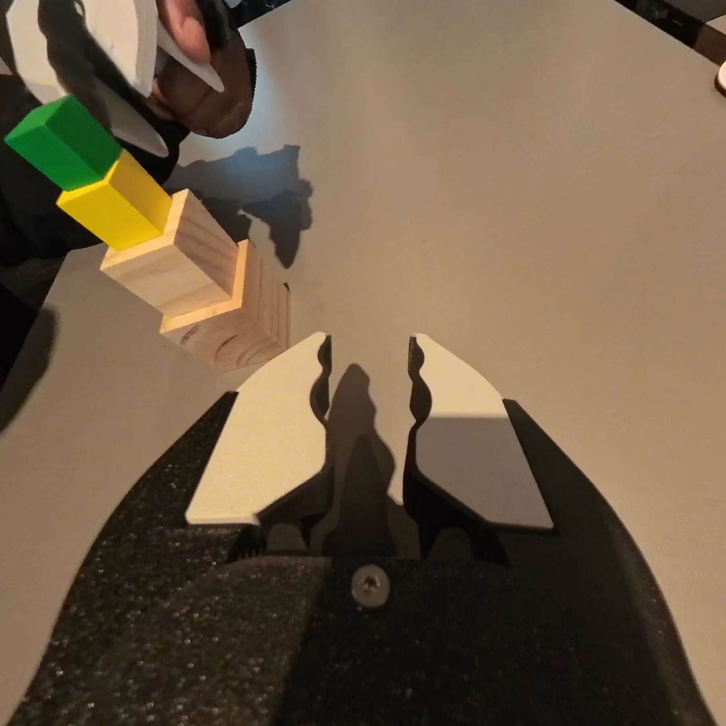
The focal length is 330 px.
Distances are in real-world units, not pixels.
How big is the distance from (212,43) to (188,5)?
0.150ft

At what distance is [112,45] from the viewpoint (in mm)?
119

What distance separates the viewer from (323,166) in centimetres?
29.0

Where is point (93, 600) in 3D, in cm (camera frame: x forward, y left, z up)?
(5.1, 4.1, -3.6)

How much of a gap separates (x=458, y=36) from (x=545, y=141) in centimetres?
20.3

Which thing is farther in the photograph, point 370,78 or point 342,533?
point 370,78

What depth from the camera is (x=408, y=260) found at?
211mm

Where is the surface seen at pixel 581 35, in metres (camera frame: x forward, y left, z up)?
(0.258, -0.178, 0.267)

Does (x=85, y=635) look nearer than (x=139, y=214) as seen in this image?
Yes

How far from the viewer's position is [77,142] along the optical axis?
11.5 cm

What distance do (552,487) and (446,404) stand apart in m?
0.030

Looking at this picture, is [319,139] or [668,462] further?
[319,139]

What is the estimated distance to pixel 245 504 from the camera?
0.064 m

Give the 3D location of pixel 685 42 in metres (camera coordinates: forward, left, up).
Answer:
(0.232, -0.238, 0.236)

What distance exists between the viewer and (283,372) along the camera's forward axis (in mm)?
100

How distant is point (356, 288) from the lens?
21.4cm

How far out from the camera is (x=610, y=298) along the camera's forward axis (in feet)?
0.520

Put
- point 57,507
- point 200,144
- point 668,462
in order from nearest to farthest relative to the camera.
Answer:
point 668,462
point 57,507
point 200,144

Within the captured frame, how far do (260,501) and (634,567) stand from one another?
67 mm

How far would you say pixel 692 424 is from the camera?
0.127m

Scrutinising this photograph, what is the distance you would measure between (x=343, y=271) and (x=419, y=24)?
0.350 m

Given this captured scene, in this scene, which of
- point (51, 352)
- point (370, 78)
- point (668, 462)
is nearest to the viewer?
point (668, 462)

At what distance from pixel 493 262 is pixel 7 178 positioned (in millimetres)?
437
